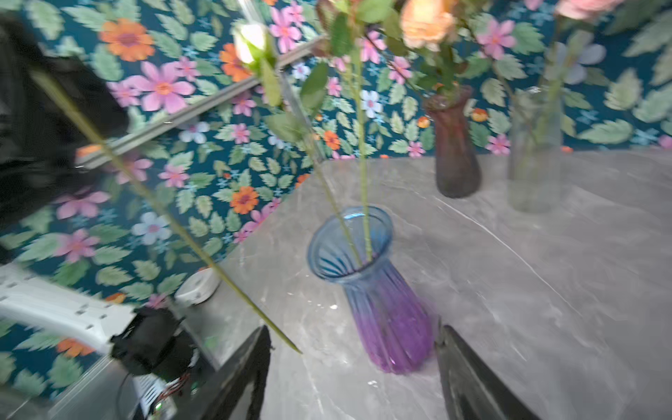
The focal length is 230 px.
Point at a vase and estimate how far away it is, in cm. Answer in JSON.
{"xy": [458, 169], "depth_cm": 51.8}
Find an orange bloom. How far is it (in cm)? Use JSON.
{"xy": [127, 37], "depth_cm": 59.7}
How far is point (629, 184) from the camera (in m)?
0.419
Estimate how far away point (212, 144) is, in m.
0.779
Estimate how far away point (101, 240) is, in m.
0.610
